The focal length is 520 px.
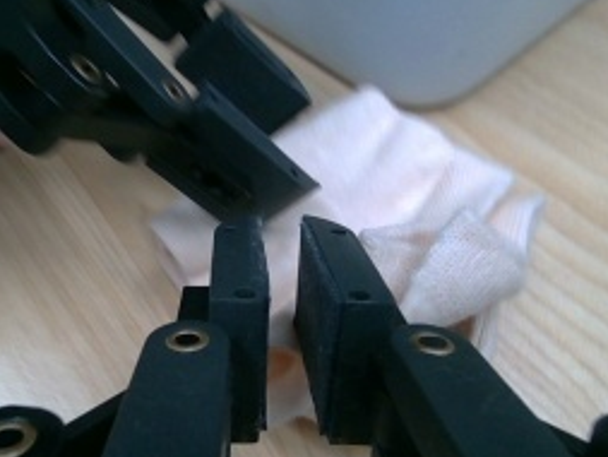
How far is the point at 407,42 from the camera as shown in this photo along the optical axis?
179 millimetres

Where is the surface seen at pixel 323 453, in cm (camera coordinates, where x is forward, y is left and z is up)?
(13.2, -0.5, -5.7)

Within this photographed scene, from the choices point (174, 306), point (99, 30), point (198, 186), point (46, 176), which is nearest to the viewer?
point (99, 30)

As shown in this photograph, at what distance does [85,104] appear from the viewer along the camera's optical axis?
90 mm

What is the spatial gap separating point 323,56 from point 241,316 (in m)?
0.16

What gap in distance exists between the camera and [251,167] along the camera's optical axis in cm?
11.6

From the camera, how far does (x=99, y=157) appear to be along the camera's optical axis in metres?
0.18

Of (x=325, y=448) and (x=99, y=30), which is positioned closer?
(x=99, y=30)

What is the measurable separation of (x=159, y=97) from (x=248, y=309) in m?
0.05

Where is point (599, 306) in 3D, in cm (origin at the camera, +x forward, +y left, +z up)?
(16.3, -8.5, -2.3)

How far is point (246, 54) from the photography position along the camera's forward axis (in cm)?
15.4

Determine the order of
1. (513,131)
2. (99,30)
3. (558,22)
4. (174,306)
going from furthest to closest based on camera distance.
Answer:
(558,22) > (513,131) > (174,306) > (99,30)

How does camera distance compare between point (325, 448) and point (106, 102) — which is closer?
point (106, 102)

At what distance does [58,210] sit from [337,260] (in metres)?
0.12

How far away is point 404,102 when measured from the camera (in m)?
0.20

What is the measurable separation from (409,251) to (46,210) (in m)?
0.12

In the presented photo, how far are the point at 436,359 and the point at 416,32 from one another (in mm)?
135

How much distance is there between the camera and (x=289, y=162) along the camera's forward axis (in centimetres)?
11.9

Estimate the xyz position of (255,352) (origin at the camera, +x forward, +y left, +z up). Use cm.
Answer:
(7.2, 0.7, -1.7)

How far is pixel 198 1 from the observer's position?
0.15 m

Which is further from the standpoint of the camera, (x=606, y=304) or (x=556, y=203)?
(x=556, y=203)

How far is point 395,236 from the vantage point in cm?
11.5

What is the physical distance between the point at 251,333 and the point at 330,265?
0.057 feet
